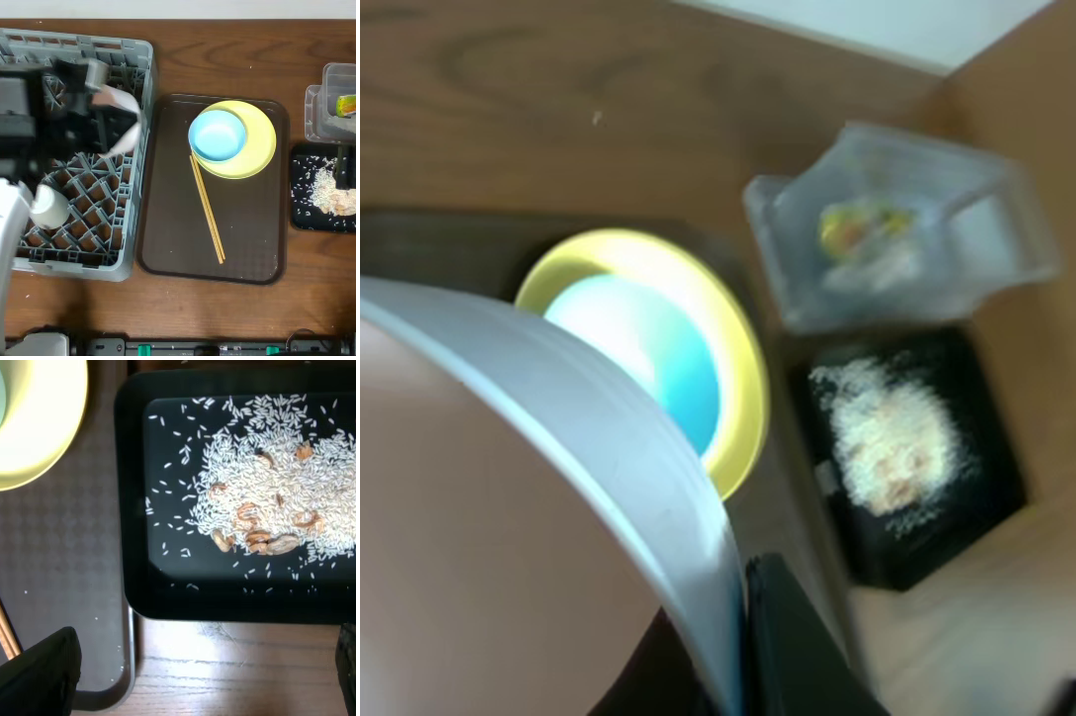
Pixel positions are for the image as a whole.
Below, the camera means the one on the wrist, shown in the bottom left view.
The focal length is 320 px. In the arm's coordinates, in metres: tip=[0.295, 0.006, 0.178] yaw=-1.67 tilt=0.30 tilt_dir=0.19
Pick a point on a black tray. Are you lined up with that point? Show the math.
Black tray: pixel (137, 508)
Going straight down, the gripper lands at: (221, 546)
Offset right in the image: about -0.072 m
Offset up in the image: about 0.033 m
Image right, in the arm's axes = (cos(yaw), sin(yaw)) = (cos(-1.67), sin(-1.67)) = (-0.099, -0.995)
Image up, in the arm's axes = (-sin(yaw), cos(yaw)) = (0.995, -0.099)
Move = offset right * image right + offset up * image up = -0.072 * (-0.099, -0.995) + 0.033 * (0.995, -0.099) = (0.040, 0.068) m
New position = tip + move = (0.295, 0.006) + (0.040, 0.068) = (0.335, 0.074) m
Length of the move = sqrt(0.040^2 + 0.068^2) = 0.079 m
Lined up (within 0.02 m)? 0.079 >= 0.02, so no
